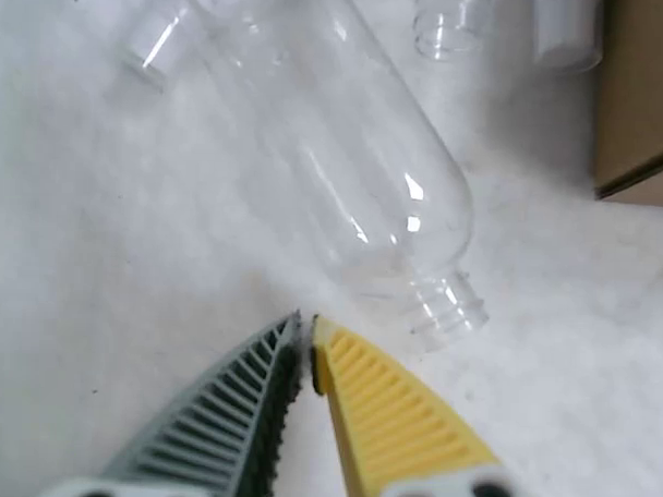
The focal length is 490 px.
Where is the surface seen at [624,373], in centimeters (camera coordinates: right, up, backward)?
(7.9, -3.4, -13.3)

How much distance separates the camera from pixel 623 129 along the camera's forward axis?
127 millimetres

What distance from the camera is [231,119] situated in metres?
0.16

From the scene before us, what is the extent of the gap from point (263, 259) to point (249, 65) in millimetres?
63

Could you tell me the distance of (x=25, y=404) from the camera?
0.477ft

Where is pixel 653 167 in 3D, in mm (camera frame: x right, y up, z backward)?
(75, 19, -114)

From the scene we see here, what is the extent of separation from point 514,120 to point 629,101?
0.103 feet

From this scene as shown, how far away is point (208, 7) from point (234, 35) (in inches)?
0.45

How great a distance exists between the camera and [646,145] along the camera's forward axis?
11.4 cm

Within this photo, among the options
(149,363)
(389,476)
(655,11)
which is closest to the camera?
(389,476)

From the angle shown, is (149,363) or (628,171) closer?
(628,171)

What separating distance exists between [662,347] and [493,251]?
51 millimetres

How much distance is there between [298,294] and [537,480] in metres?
0.08

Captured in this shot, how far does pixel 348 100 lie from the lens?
0.15 meters

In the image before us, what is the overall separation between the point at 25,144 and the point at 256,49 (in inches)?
3.17

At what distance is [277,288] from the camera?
0.14m

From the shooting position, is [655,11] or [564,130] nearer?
[655,11]

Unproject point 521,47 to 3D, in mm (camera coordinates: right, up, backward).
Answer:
(59, 62, -152)

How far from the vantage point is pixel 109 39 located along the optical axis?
0.16m

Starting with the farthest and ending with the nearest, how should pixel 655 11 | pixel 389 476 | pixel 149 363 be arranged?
pixel 149 363, pixel 655 11, pixel 389 476

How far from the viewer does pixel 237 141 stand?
0.507 feet

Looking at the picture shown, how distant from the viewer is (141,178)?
15.5 centimetres

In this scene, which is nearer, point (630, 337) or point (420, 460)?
point (420, 460)
